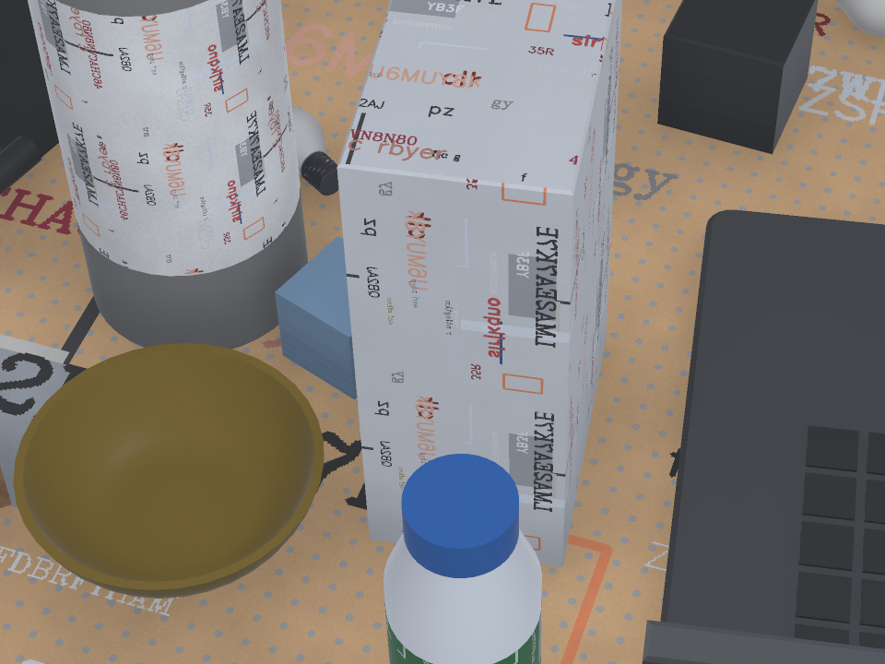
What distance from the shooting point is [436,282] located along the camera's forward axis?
576 mm

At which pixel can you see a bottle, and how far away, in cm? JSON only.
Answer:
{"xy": [463, 570], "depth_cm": 54.1}

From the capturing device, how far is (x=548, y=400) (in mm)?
605

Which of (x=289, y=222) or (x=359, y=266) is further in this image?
(x=289, y=222)

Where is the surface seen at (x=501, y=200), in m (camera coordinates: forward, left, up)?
(0.548, -0.015, 0.034)

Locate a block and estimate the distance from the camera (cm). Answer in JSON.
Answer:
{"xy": [736, 68], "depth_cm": 76.0}

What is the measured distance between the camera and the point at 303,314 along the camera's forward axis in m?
0.698

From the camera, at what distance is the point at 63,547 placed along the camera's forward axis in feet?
2.145

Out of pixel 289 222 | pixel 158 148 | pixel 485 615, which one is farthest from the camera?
pixel 289 222

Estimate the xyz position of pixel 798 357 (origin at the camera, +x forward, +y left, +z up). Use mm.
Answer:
(704, -117, -8)

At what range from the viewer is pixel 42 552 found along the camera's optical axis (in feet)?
2.213

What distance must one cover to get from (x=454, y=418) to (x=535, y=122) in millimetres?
102

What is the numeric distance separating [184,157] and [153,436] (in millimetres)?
97

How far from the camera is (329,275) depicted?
0.706 m

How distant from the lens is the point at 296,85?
81.5 cm

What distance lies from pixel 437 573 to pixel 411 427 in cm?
8.9

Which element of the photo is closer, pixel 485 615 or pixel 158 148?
pixel 485 615

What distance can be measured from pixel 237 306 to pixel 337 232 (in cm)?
6.4

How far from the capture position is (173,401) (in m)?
0.696
